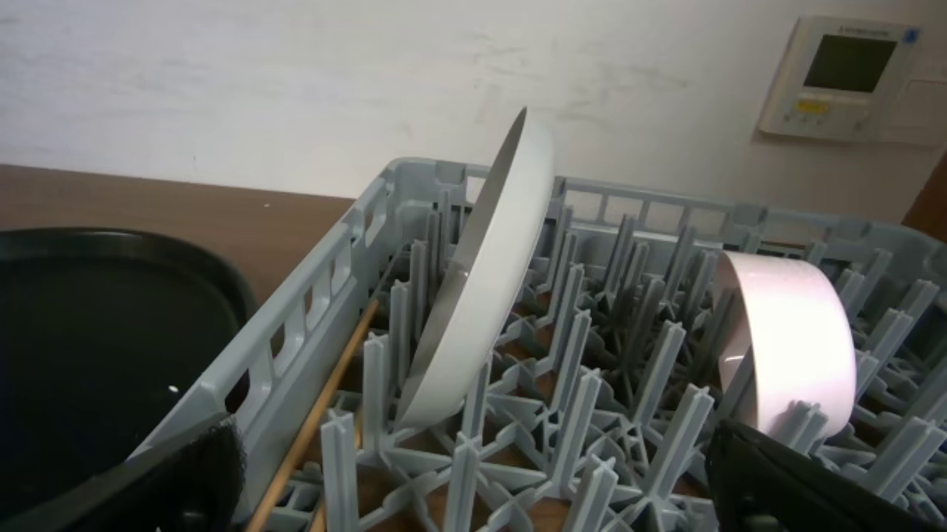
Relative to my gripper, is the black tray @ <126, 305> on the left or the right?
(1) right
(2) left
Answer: 2
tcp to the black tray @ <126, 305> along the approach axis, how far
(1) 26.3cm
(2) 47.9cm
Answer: 1
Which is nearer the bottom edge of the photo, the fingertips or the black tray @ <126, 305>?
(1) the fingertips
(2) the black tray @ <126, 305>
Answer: 1
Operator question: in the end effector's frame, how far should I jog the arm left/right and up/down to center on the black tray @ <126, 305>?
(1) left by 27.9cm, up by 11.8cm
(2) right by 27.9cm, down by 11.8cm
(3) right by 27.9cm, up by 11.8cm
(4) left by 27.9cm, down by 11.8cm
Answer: 4
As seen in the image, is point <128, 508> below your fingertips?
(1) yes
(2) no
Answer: 1
